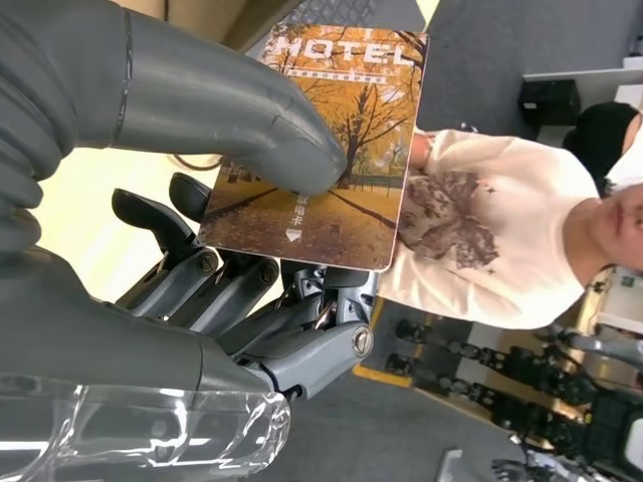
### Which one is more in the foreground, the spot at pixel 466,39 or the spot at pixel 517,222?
spot at pixel 517,222

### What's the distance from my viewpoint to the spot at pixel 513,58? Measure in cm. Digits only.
269

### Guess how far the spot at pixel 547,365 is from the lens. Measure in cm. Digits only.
182

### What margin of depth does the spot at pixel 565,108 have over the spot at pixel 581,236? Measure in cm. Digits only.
201

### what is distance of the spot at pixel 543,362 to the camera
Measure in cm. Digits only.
184

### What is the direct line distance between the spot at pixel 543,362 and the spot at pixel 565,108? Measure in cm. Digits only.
177

